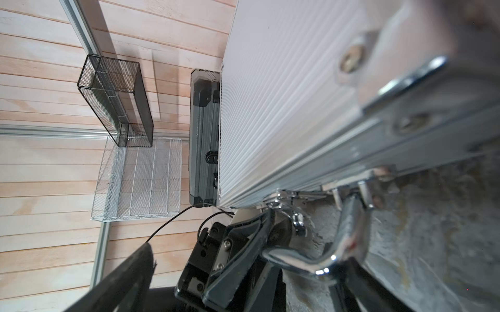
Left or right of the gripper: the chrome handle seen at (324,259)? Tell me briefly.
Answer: Right, no doubt.
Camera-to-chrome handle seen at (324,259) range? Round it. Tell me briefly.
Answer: Approximately 0.08 metres.
